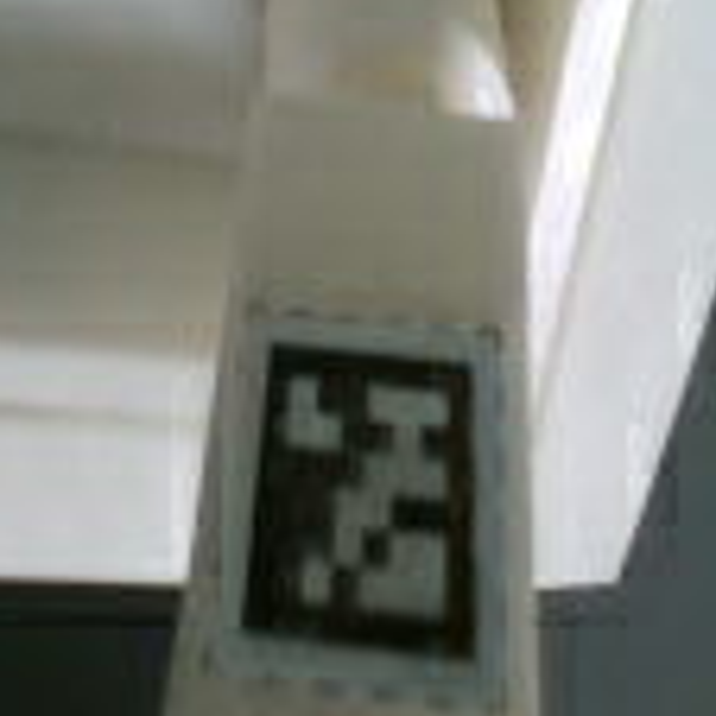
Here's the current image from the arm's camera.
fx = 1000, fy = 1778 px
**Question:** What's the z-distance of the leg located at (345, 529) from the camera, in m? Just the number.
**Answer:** 0.089

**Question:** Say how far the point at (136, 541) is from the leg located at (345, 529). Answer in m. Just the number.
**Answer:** 0.073

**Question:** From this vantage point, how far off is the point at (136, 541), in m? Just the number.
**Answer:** 0.154

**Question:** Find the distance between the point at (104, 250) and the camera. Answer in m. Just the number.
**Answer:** 0.146

